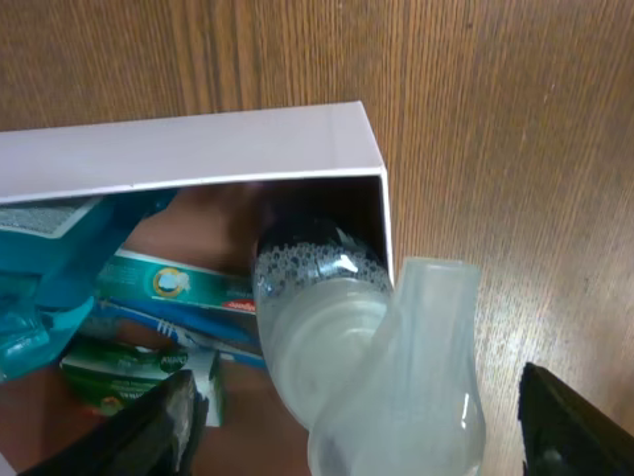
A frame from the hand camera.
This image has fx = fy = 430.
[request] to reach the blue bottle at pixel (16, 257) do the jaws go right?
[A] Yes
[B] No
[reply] [B]
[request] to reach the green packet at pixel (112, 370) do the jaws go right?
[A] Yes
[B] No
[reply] [B]
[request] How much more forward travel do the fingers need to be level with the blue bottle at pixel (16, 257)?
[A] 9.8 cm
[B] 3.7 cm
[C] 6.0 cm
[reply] [B]
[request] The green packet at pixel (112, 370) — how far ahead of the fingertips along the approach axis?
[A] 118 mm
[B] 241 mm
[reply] [A]
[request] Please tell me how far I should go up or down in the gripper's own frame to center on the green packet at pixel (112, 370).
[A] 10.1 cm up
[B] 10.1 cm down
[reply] [B]
